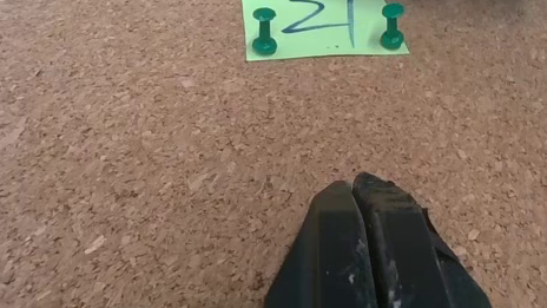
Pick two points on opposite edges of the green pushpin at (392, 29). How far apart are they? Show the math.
True span ~ 1.4 cm
Endpoints: (392, 2), (392, 48)
Span in pixels = 48 - 2 = 46 px
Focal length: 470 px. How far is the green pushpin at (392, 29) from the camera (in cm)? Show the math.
Depth = focal length * true span / span in pixels = 470 * 1.4 / 46 = 14.3 cm
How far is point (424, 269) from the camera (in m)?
0.066
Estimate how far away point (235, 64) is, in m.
0.138
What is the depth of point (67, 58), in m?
0.134
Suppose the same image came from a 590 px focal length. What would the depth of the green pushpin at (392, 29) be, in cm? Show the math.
Depth = focal length * true span / span in pixels = 590 * 1.4 / 46 = 18.0 cm
